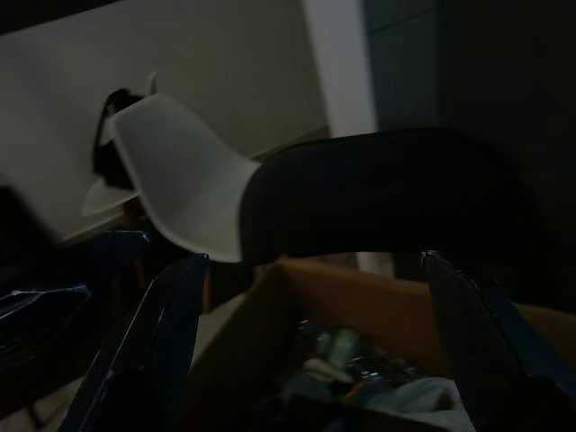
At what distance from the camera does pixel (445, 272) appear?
97 millimetres.
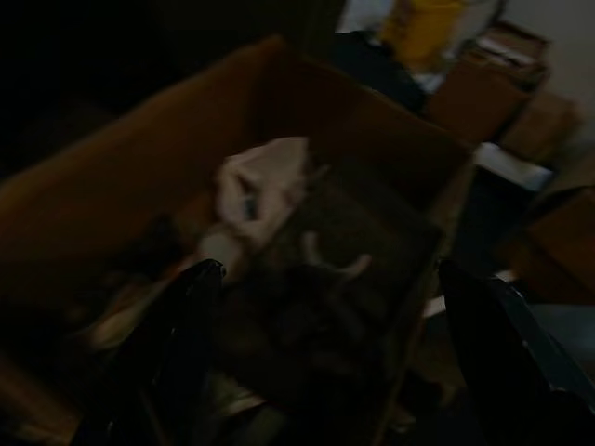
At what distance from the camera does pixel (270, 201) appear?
431 millimetres.
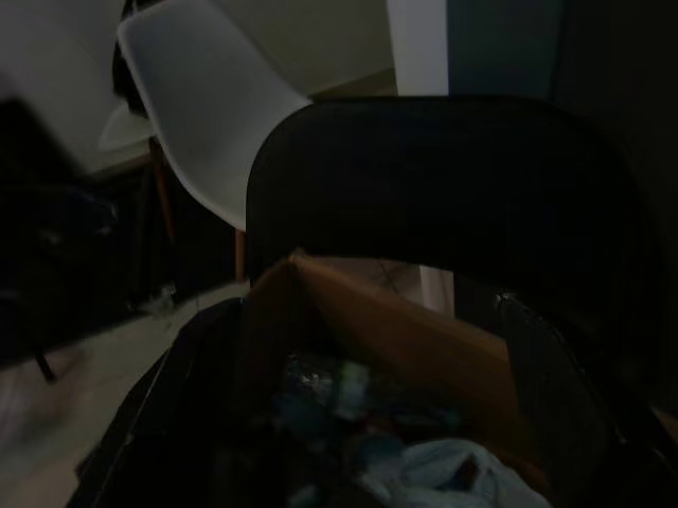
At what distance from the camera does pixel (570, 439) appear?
76 millimetres.
